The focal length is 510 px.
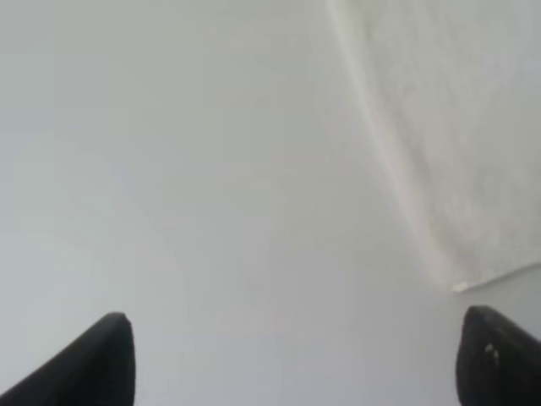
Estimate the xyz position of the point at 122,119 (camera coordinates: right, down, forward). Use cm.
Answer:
(-11.0, -6.1, 38.7)

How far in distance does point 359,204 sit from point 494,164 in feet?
0.330

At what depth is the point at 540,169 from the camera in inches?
14.53

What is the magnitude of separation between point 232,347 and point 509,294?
0.633ft

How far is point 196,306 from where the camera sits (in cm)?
35.9

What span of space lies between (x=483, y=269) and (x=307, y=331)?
5.07 inches

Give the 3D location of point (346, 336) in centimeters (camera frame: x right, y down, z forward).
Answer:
(5.2, 9.2, 35.2)

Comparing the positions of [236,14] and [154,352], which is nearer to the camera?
[154,352]

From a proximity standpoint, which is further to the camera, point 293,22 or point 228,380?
point 293,22

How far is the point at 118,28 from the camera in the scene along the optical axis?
0.402 metres

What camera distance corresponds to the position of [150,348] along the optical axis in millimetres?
354

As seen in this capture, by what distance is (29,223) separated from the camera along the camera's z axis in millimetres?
374

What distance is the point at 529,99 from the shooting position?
1.237ft

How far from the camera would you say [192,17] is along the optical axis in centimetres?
40.1

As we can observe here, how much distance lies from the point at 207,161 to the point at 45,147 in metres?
0.121

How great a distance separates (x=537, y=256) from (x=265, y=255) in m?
0.188

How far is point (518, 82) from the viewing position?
37.9cm

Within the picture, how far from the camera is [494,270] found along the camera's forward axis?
0.358 m

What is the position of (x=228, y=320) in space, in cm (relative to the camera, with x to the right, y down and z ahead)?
(-2.8, 8.3, 35.6)
